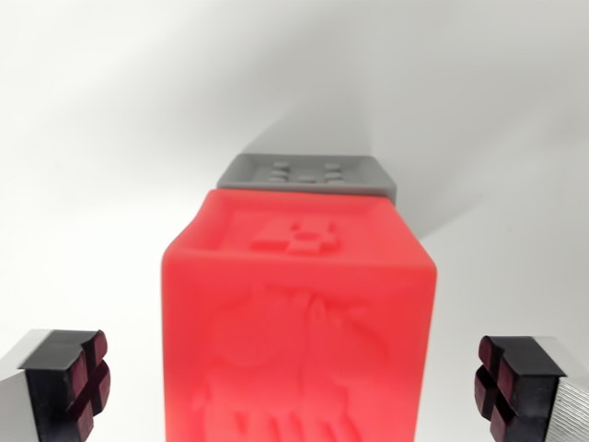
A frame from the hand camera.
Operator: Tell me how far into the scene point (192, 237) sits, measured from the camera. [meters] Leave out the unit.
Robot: 0.099
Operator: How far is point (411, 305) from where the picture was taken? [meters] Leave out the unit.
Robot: 0.093
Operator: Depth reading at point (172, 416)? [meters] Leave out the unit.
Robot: 0.099
